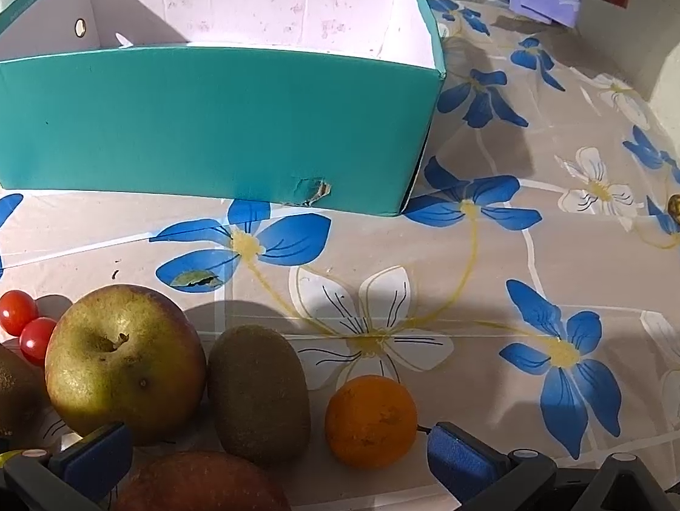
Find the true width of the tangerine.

approximately 4.0 cm

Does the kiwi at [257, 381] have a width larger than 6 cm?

no

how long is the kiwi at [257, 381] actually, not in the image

approximately 6.3 cm

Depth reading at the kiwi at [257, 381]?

approximately 19.1 cm

